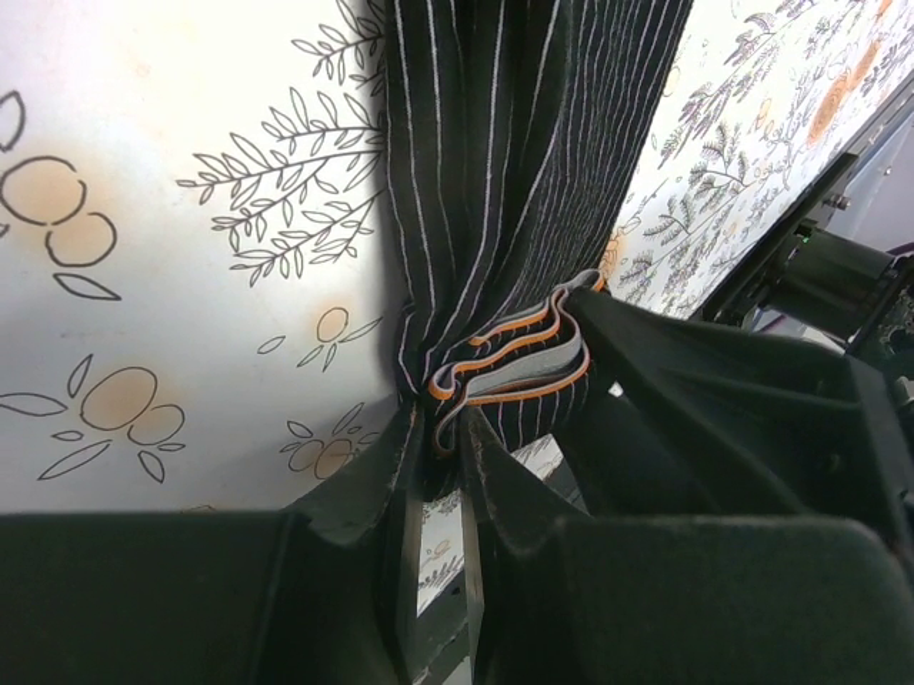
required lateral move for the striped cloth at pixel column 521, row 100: right
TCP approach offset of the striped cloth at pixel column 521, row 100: 3 centimetres
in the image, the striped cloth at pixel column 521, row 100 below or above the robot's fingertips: above
